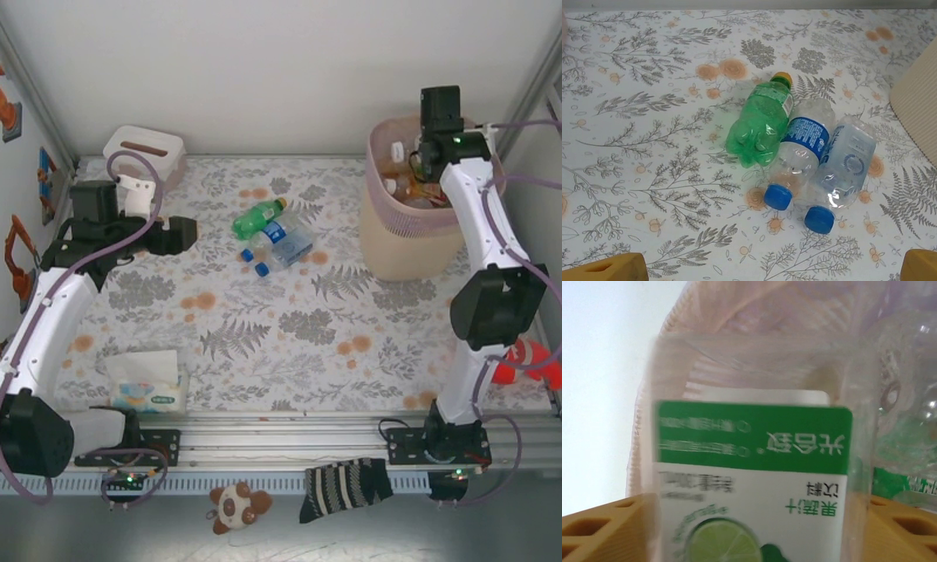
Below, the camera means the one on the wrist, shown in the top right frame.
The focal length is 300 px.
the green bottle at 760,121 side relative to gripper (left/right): left
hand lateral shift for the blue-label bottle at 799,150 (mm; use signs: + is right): +32
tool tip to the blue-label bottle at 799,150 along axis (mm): 252
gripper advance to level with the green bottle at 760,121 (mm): 254
